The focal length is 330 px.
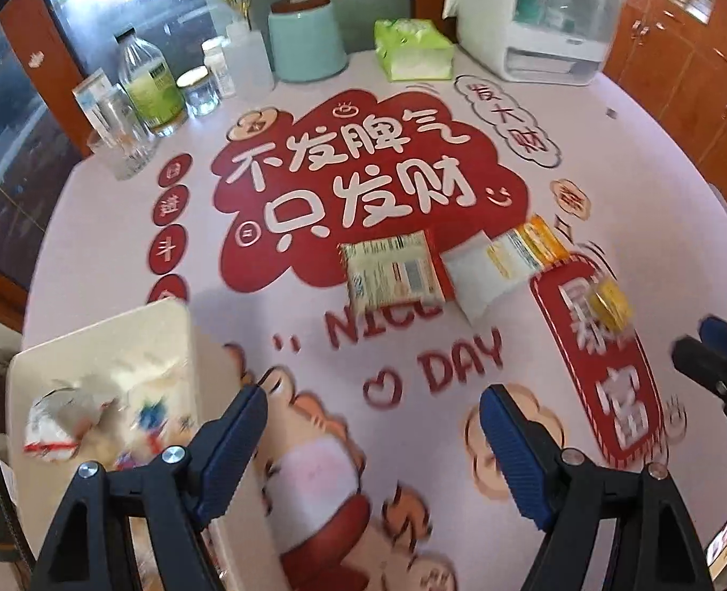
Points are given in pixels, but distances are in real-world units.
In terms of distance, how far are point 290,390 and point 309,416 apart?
0.025 m

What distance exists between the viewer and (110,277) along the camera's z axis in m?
0.296

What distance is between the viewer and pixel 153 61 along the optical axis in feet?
1.006

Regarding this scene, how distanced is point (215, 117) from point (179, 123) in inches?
2.63

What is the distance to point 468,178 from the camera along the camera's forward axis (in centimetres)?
31.5

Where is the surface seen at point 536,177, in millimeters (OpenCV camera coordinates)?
(192, -133, 313)

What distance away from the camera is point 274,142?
358 mm

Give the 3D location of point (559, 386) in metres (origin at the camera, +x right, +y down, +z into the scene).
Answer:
(0.156, 0.072, 0.222)

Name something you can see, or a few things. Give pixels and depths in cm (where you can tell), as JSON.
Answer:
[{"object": "glass", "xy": [121, 138]}, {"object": "cream square packet", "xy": [390, 273], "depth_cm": 25.7}, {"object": "white appliance", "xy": [537, 11]}, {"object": "white-and-orange packet", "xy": [510, 257], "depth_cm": 25.2}, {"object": "green tissue pack", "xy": [411, 48], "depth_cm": 35.7}, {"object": "bottle", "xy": [150, 85], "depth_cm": 31.8}]

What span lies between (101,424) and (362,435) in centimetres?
24.0

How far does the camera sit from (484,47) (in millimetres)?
376

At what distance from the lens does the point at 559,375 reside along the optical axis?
0.226 m

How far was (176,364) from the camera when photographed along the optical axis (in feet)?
0.770

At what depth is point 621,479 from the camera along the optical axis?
0.057 m

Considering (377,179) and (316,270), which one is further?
(377,179)

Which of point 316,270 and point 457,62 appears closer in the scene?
point 316,270

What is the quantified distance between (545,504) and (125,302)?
37.2cm

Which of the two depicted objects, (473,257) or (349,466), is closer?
(349,466)
